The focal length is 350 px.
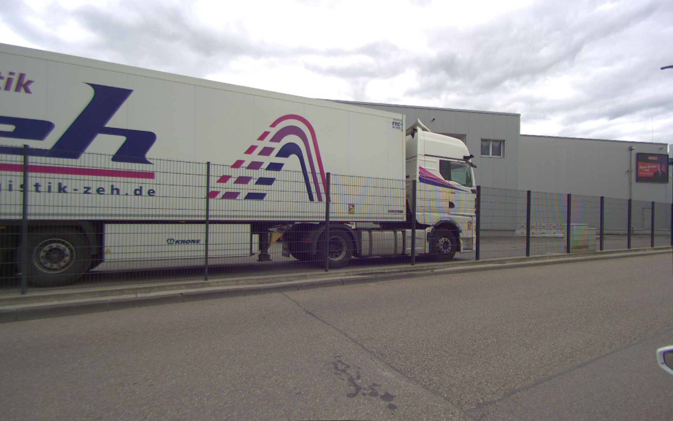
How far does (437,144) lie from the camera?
10355 mm

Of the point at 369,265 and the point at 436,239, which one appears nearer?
the point at 369,265

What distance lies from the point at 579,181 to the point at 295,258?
36725mm

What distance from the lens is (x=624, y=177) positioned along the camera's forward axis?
36910 mm

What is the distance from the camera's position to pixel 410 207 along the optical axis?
8.82 meters

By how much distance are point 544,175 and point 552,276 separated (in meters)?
31.5

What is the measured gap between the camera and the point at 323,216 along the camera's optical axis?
27.7ft

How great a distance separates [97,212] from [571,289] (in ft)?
30.4

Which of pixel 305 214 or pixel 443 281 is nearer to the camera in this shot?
pixel 443 281

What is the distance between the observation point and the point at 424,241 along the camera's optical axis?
990 cm

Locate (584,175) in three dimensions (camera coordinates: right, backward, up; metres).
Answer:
(25.59, -36.05, 3.74)

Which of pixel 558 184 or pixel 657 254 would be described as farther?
pixel 558 184

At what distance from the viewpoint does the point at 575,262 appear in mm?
10995

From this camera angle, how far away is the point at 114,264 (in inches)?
352

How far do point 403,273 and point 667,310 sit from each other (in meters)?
4.59

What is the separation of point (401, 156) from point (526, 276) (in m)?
4.26

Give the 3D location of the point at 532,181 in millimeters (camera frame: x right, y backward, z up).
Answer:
(19727, -35117, 3066)

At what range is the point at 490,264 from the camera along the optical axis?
964 cm

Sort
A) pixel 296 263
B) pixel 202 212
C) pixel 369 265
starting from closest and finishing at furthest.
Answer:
pixel 202 212
pixel 369 265
pixel 296 263

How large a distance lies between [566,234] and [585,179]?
29.0 metres

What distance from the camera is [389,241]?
936 centimetres

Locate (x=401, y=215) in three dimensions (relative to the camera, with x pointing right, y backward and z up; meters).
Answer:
(1.71, -9.48, -0.07)

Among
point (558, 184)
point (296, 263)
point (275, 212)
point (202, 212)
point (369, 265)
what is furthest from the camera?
point (558, 184)
